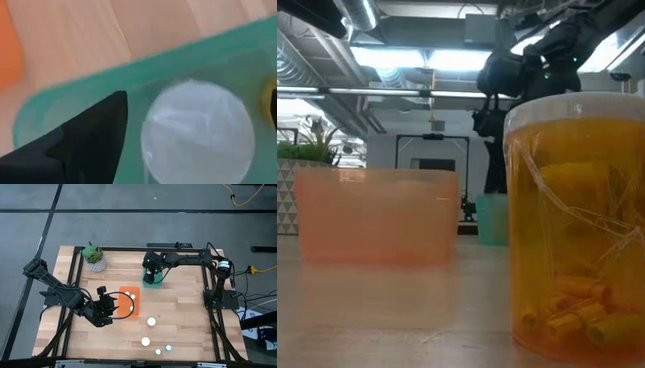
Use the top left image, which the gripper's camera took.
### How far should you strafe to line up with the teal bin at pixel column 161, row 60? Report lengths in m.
About 0.021m to the left.

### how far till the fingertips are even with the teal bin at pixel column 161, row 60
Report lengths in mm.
66mm or so.

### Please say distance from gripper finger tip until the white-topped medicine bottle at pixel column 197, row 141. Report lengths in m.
It's 0.015m.

